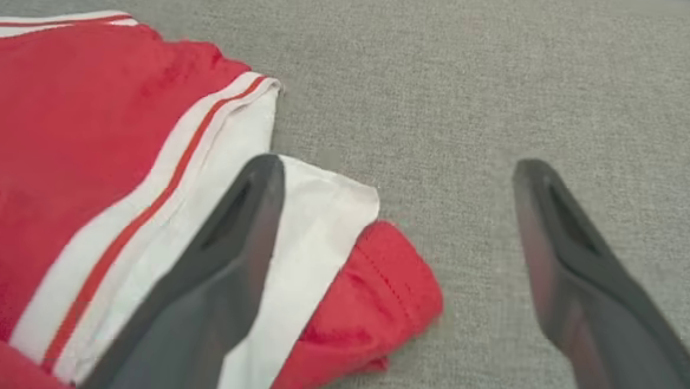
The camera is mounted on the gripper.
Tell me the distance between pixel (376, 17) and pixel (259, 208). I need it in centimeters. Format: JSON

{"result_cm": 24.3}

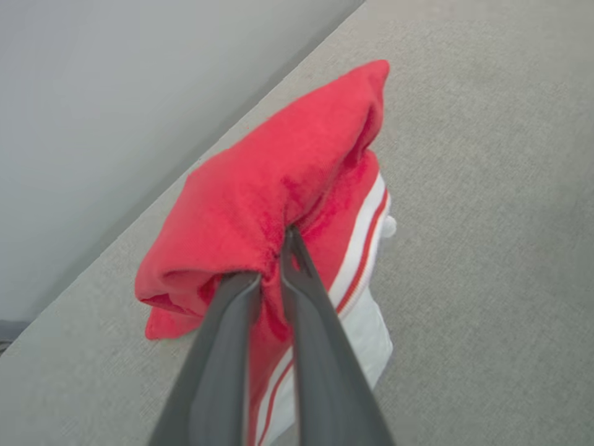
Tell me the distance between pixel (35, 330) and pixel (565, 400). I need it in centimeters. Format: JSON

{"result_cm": 49.6}

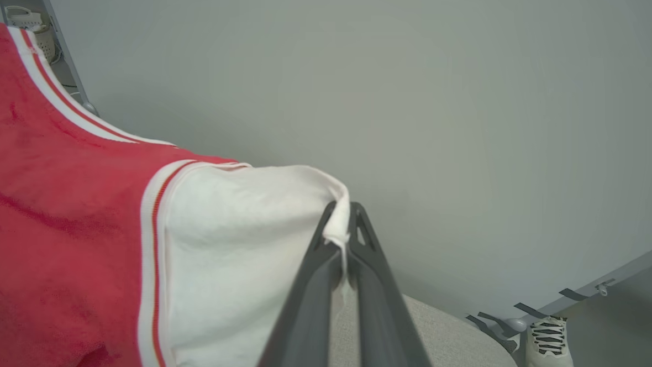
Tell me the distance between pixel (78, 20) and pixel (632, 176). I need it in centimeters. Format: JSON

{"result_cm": 99.4}

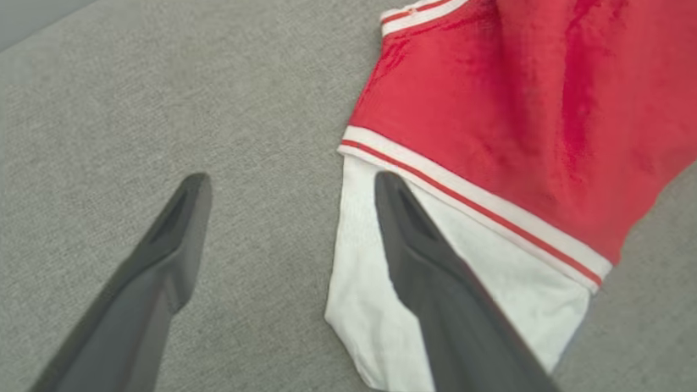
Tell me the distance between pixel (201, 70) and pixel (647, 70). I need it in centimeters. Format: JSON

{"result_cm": 25.7}

